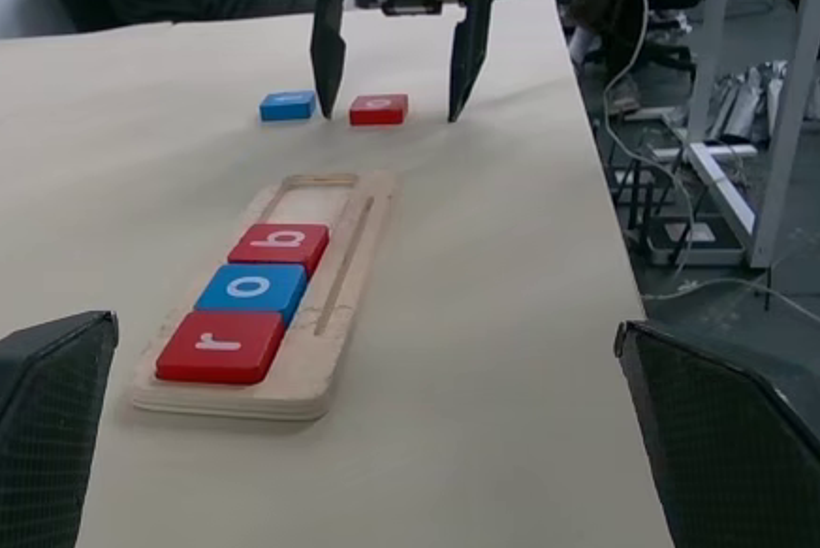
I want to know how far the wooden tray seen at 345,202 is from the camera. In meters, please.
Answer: The distance from the camera to the wooden tray seen at 345,202 is 0.295 m.
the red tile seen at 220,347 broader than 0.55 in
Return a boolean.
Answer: true
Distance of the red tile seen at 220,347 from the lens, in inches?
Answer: The red tile seen at 220,347 has a depth from the camera of 8.0 in.
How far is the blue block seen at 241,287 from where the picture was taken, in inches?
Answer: The blue block seen at 241,287 is at a depth of 9.1 in.
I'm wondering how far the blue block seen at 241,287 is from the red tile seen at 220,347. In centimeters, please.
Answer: Going straight from the red tile seen at 220,347 to the blue block seen at 241,287 covers 3.3 cm.
